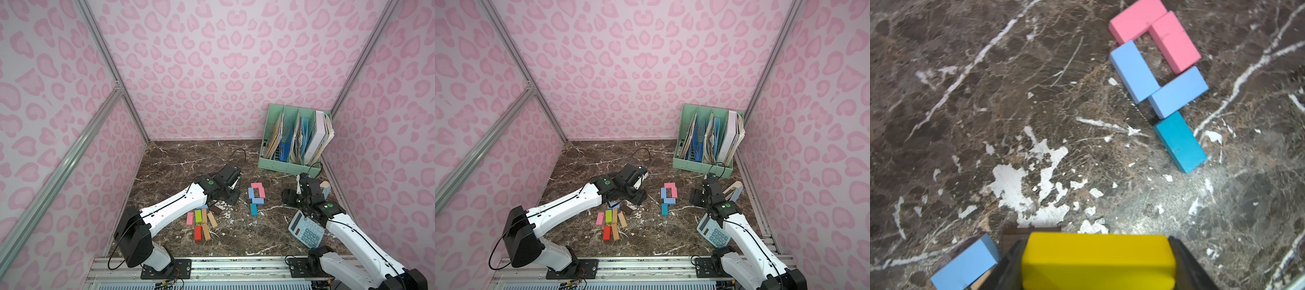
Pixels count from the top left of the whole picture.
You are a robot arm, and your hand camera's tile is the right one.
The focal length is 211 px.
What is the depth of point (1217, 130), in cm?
25.1
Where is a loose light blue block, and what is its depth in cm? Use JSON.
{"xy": [963, 267], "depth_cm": 21.2}
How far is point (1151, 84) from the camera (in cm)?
23.3
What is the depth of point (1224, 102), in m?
0.253
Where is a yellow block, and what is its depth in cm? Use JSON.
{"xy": [1097, 272], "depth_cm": 7.9}
